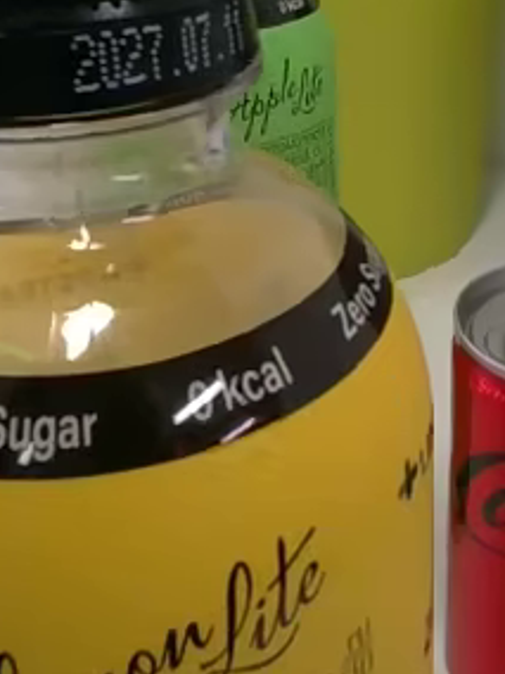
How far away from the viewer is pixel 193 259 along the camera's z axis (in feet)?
0.34

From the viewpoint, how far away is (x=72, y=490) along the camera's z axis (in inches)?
3.70

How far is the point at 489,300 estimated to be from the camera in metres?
0.20

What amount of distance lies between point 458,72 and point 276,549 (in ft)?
1.06

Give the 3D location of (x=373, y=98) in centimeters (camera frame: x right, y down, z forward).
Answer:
(4.9, -9.6, 36.6)

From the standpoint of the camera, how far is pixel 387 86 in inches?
14.36

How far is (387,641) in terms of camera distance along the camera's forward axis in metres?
0.12

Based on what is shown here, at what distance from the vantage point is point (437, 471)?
0.31 meters

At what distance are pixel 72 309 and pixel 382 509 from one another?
0.138 ft

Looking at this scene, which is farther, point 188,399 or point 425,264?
point 425,264

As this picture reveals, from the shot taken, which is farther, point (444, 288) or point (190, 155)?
point (444, 288)

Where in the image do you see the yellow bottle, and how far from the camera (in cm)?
(107,556), 9.5 cm

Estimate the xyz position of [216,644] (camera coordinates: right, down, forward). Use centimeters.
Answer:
(-0.3, 3.1, 10.2)

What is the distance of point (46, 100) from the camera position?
92 millimetres

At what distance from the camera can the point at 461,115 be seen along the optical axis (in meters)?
0.40

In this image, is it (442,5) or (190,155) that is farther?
(442,5)

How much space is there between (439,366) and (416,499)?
0.832ft

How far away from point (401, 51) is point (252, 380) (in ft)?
0.95
